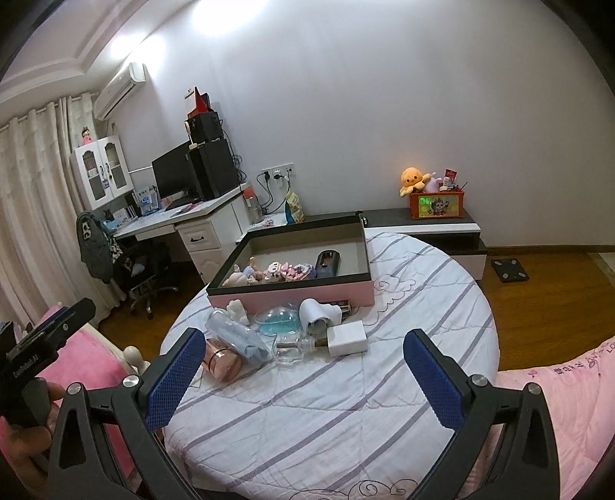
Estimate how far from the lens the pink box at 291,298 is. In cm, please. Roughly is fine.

I'd estimate 36 cm.

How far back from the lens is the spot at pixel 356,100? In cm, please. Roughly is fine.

The spot at pixel 356,100 sits about 116 cm away.

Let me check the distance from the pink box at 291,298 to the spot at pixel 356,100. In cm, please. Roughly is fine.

The distance is about 135 cm.

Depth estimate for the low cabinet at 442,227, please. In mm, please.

Depth: 1105 mm.

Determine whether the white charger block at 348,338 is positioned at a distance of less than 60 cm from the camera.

Yes

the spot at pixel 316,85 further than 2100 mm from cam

No

